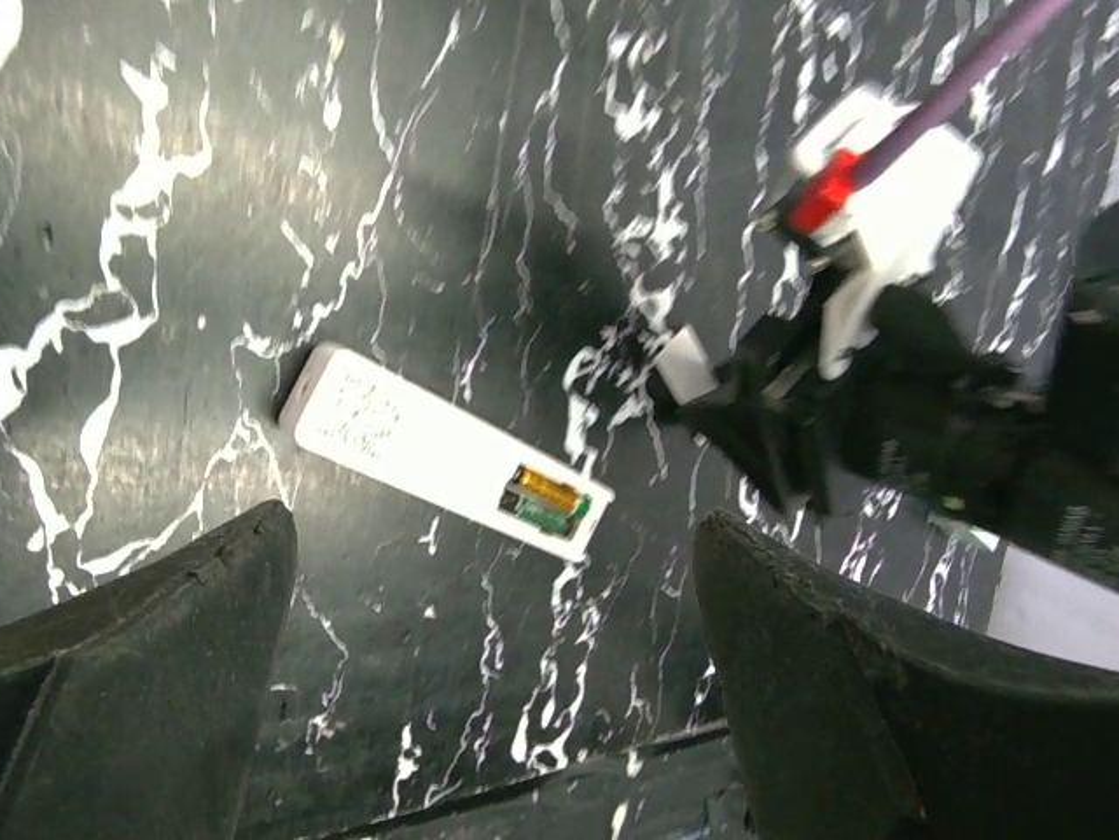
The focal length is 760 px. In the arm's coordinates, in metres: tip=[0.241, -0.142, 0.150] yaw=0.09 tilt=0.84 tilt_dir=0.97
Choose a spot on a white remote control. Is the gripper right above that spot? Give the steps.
White remote control: at (361, 415)
Where the gripper would land: (261, 391)
Offset right in the image ≈ 0.027 m
Offset up in the image ≈ -0.007 m
Image right, in the arm's axes = (cos(yaw), sin(yaw)) = (cos(0.09), sin(0.09)) = (0.996, 0.090)
Image up, in the arm's axes = (-sin(yaw), cos(yaw)) = (-0.090, 0.996)
Move = offset right × image right + offset up × image up = 0.027 × (0.996, 0.090) + (-0.007) × (-0.090, 0.996) = (0.028, -0.005) m
New position = tip + move = (0.241, -0.142) + (0.028, -0.005) = (0.269, -0.147) m
Length of the move = √(0.028² + (-0.005)²) = 0.028 m
Lined up (within 0.02 m)? 0.028 ≥ 0.02, so no
